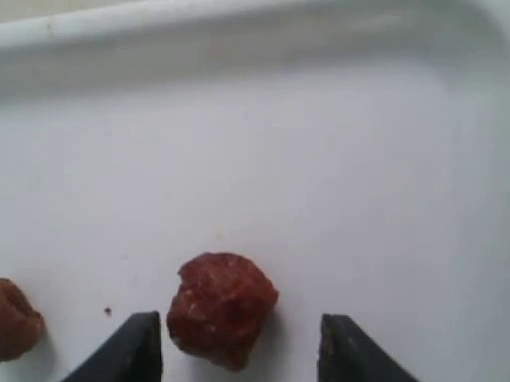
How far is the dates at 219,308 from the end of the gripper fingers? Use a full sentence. The gap between the jaw tips and the dates at 219,308 is about 1.2 cm.
